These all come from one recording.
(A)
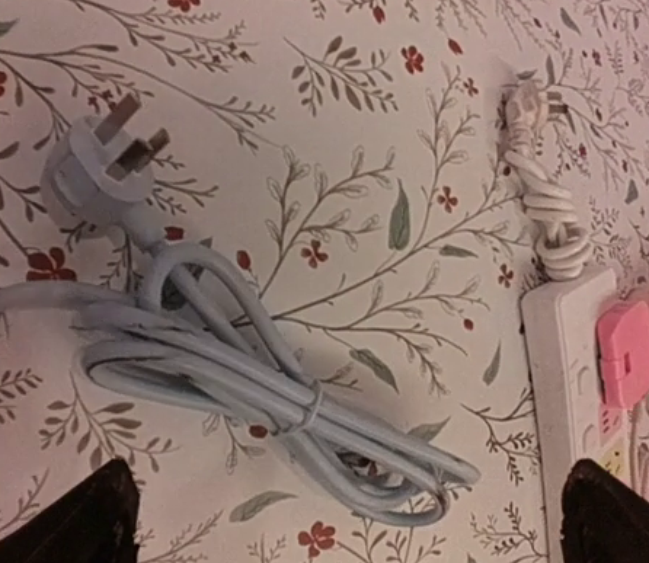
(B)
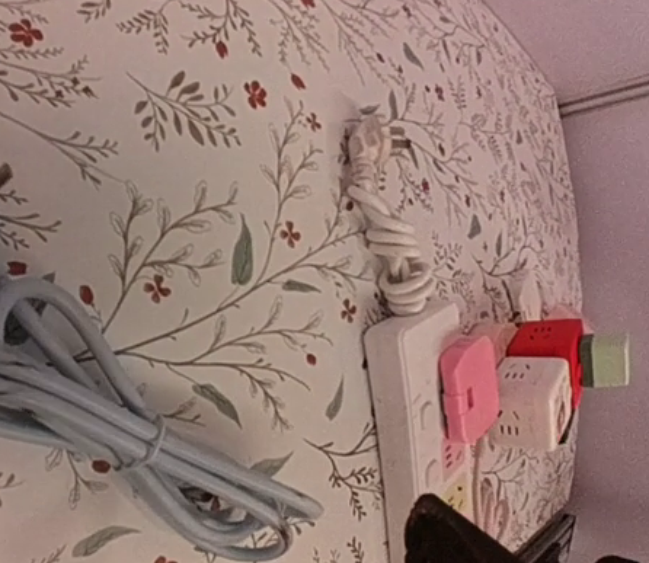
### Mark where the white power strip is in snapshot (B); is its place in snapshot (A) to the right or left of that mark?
right

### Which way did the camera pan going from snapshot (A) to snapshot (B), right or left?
right

